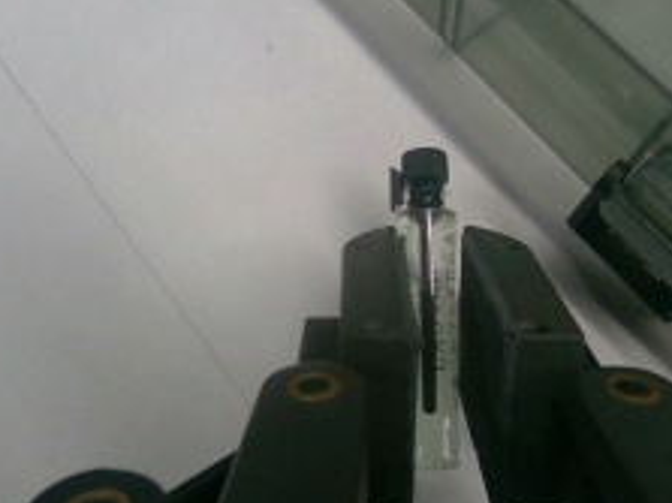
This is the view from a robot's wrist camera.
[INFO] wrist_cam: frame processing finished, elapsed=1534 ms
Depth-wise, which is further back, the black cap near <423, 173> or point <281, 200>?
point <281, 200>
Which of the two, point <513, 185> or point <278, 435>, is further from the camera?
point <513, 185>
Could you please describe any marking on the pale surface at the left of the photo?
A thin, dark diagonal line runs across the pale surface.
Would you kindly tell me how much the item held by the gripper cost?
I'm afraid its price can't be told from the photo.
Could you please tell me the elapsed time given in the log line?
1534 ms
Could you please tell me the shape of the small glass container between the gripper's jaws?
A slim cylinder
